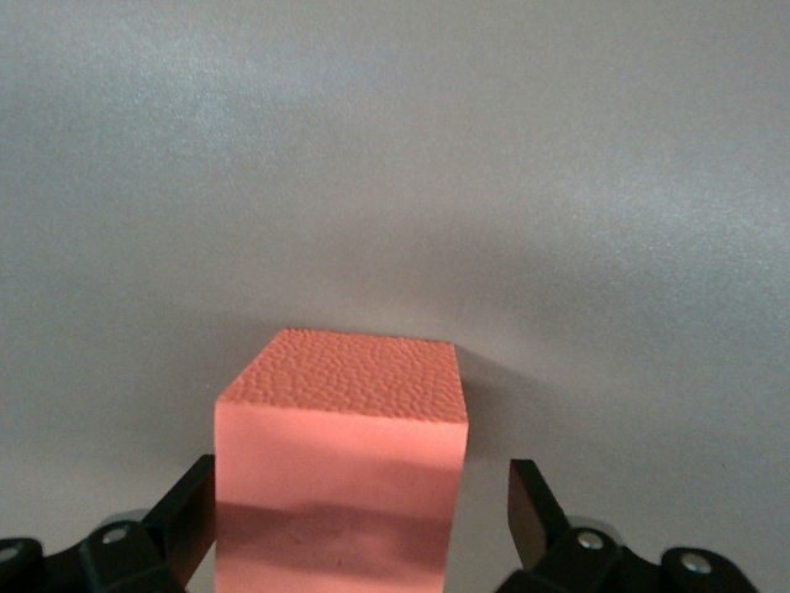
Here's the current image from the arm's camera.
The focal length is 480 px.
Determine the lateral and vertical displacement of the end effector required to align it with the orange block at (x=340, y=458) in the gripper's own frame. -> 0.3 cm left and 2.9 cm up
